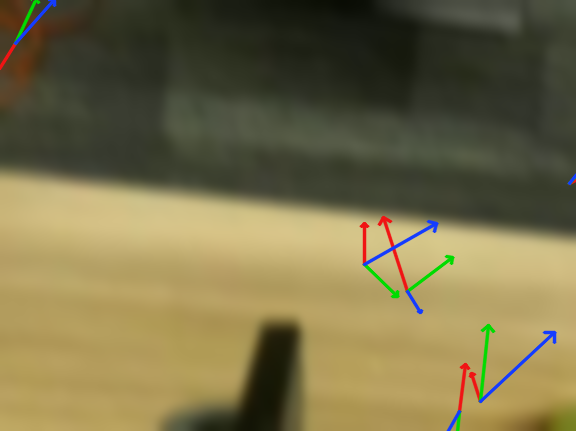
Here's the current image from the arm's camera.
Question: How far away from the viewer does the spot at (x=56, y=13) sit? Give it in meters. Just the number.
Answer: 1.44

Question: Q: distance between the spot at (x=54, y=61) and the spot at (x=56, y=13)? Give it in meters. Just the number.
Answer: 0.08

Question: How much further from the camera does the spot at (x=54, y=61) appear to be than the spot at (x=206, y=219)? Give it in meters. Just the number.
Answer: 1.05

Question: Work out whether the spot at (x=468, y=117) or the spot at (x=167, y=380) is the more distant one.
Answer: spot at (x=468, y=117)

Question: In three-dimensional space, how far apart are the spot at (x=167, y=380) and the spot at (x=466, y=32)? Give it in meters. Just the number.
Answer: 1.21

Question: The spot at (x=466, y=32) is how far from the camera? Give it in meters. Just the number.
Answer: 1.49

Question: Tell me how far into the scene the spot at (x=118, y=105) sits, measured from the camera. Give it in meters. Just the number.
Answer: 1.47

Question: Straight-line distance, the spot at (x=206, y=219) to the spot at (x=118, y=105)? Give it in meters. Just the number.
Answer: 1.10

